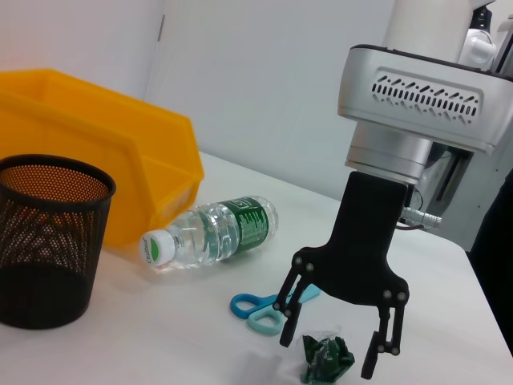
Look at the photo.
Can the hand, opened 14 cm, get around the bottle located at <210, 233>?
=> Yes.
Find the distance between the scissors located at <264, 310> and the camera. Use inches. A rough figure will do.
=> 18 in.
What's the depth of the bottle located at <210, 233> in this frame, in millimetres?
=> Depth: 476 mm.
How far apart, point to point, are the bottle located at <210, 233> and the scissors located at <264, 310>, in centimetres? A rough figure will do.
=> My estimate is 9 cm.
